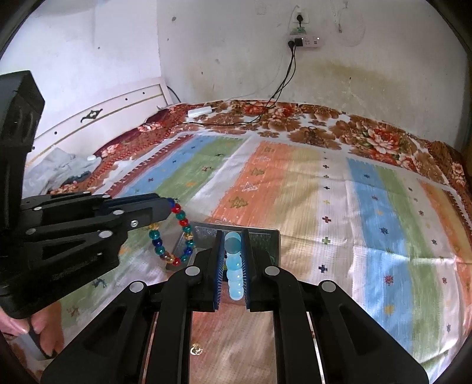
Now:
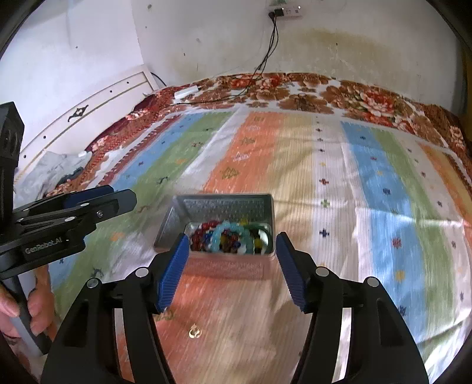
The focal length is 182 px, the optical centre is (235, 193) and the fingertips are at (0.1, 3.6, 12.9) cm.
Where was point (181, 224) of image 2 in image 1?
[190, 248]
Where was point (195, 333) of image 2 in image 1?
[196, 350]
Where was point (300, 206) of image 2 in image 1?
[303, 241]
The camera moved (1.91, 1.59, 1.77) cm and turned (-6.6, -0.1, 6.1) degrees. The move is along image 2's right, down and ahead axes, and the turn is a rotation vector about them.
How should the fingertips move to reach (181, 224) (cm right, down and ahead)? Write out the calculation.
In image 1: (190, 248)
Lens distortion: small
Without the rotation = (190, 248) rotated by (6.6, 0.1, -6.1) degrees = (196, 230)
Shift in x = 196 - 181 = 15 px
Pixels from centre = 196 - 235 = -39 px
Depth = (focal length × move right - pixels from centre × move ahead) / shift = (182 × 1.91 - (-39) × 1.77) / 15 = (347.62 - (-69.03)) / 15 = 416.65 / 15 = 27.8 cm
Right of the camera ≈ -8.5 cm
Down from the camera ≈ 5.0 cm
Offset = (right, down, depth) - fingertips = (-8.5, 5.0, 27.8) - (0.1, 3.6, 12.9) = (-8.6, 1.4, 14.9) cm
Between the fingers? no
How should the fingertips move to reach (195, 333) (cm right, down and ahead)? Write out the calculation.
In image 1: (196, 350)
Lens distortion: too large to triangulate
Depth ≈ 16.9 cm
Right of the camera ≈ -4.9 cm
Down from the camera ≈ 16.9 cm
Offset = (right, down, depth) - fingertips = (-4.9, 16.9, 16.9) - (0.1, 3.6, 12.9) = (-5.0, 13.3, 4.0) cm
Between the fingers? no
